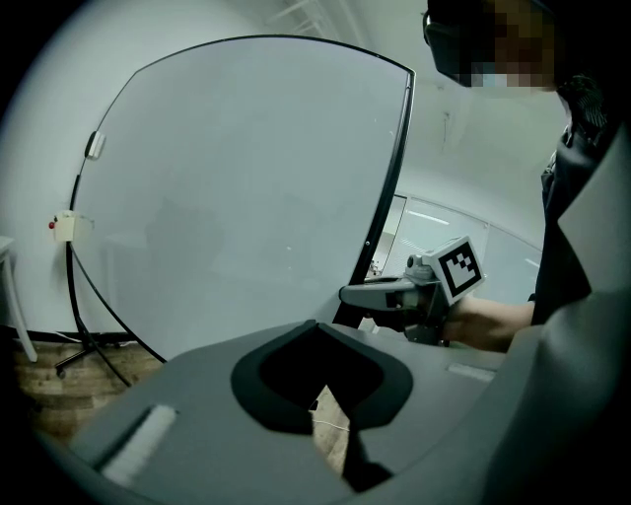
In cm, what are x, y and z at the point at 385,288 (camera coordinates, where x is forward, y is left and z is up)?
(17.3, -8.7, -4.7)

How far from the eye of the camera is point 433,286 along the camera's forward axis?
14.7 cm

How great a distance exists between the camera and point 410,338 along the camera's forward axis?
0.171m

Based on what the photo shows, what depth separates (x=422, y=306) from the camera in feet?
0.505

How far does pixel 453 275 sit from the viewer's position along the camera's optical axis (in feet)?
0.442

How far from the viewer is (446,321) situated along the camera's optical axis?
15.0cm

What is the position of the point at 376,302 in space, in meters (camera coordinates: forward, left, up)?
(0.178, -0.077, -0.066)

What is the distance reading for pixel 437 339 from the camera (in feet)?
0.526

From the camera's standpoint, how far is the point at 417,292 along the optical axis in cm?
15.7

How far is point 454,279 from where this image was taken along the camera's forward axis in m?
0.134

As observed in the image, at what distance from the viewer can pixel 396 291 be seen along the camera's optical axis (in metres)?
0.168

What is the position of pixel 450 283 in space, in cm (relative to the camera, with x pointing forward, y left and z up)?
(13.5, -15.4, -3.8)
